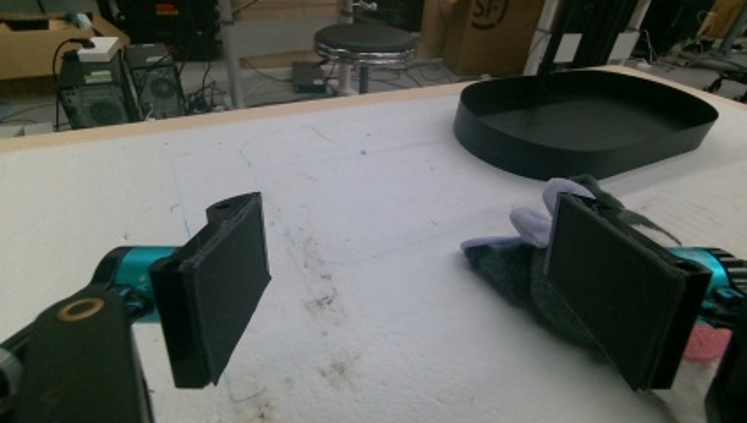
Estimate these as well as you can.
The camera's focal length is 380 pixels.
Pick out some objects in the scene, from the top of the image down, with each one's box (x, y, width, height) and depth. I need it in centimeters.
cardboard box: [442, 0, 102, 76]; 242.2 cm
black computer tower: [555, 0, 83, 69]; 201.1 cm
cardboard box: [0, 16, 129, 63]; 178.0 cm
round black stool: [314, 23, 102, 70]; 105.8 cm
white power adapter: [78, 37, 40, 25]; 124.4 cm
black computer tower: [123, 44, 62, 76]; 134.9 cm
black computer tower: [58, 55, 83, 74]; 113.0 cm
black oval tray: [453, 70, 266, 110]; 41.6 cm
gray plush toy: [462, 174, 218, 173]; 19.6 cm

